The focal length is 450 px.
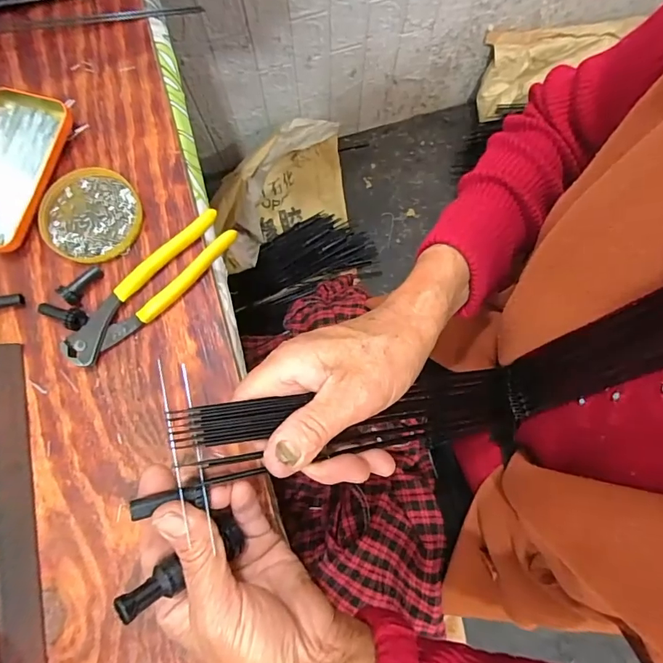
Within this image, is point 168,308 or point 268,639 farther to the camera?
point 168,308

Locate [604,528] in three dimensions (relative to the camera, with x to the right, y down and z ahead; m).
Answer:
(0.109, 0.078, 0.179)

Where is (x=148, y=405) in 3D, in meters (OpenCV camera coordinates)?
(-0.147, 0.059, 0.361)

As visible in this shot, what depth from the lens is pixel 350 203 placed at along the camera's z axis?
119.8cm

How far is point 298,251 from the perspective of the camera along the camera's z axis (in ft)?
3.74

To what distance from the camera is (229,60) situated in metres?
0.91

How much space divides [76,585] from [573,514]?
34.5cm

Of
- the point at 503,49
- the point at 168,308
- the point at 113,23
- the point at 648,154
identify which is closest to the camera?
the point at 648,154

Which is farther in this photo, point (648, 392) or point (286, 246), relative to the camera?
point (286, 246)

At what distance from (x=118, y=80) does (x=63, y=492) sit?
0.37 m

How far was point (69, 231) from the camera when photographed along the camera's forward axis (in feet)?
1.27

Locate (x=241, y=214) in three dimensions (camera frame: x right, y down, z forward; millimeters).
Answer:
(-224, -291, 1110)

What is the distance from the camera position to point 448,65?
3.617 feet

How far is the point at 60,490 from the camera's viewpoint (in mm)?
348

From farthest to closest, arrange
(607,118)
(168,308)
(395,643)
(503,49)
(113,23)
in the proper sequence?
(503,49) > (113,23) > (168,308) > (607,118) > (395,643)

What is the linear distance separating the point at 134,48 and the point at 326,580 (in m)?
0.57

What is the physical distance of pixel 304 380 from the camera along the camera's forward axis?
0.25m

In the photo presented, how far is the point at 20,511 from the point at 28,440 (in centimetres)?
5.2

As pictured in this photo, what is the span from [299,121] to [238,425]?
1041mm

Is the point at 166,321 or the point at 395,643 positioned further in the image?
the point at 166,321

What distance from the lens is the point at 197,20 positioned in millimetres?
811

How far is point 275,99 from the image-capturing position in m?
1.05

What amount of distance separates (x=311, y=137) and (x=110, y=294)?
2.951ft
